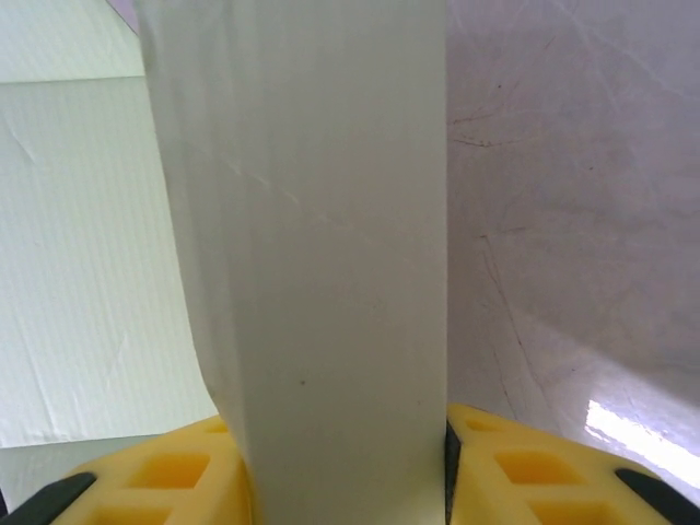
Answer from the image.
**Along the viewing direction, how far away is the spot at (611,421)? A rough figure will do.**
4 in

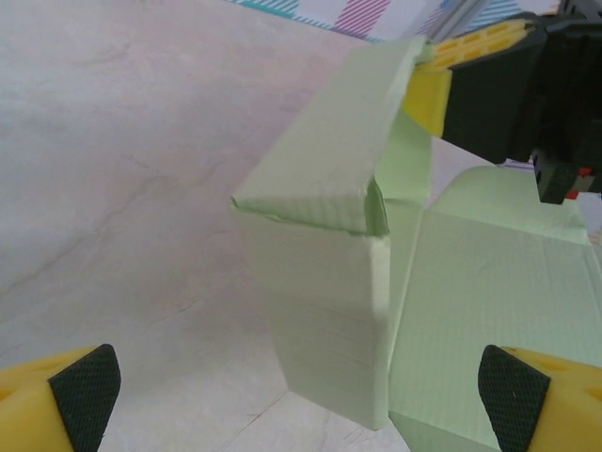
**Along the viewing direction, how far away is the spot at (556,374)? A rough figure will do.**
3 in

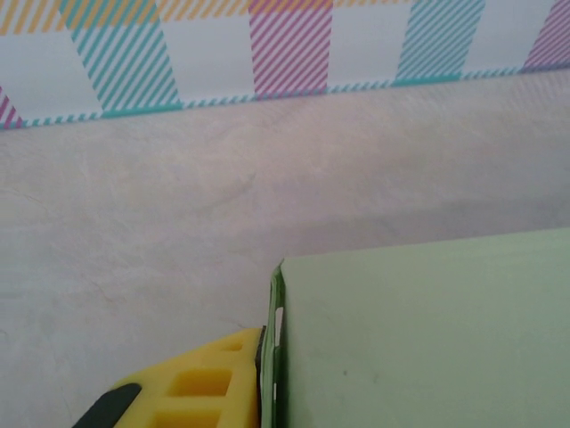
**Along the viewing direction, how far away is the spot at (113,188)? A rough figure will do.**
12 in

